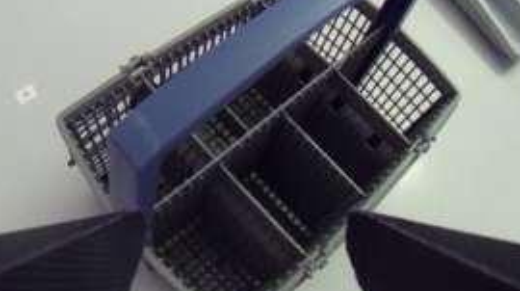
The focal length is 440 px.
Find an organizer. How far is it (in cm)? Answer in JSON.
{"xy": [253, 132], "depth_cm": 24.3}
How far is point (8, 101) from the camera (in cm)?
34.8
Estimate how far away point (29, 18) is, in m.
0.39
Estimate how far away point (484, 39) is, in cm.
47.7
